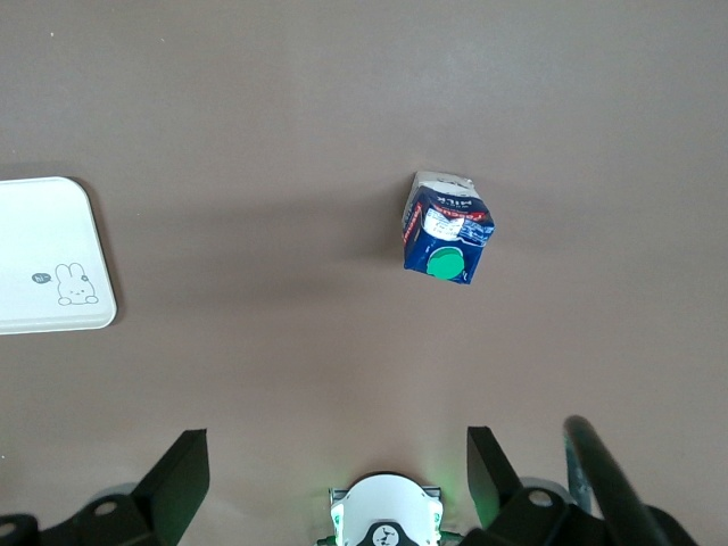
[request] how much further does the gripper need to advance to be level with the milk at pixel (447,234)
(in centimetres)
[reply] 23.9 centimetres
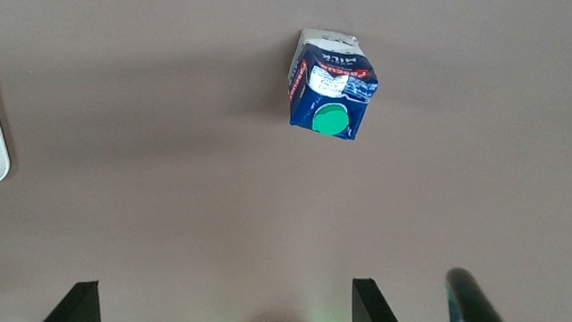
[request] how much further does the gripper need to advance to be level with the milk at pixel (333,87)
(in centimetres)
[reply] 23.6 centimetres
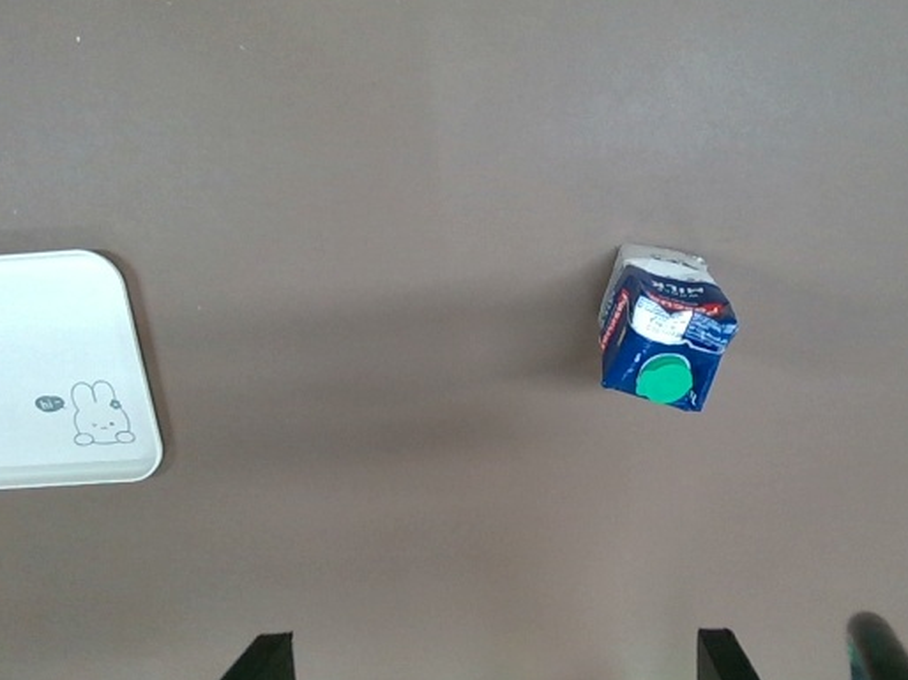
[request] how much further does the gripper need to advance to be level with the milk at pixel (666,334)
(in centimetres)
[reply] 25.4 centimetres
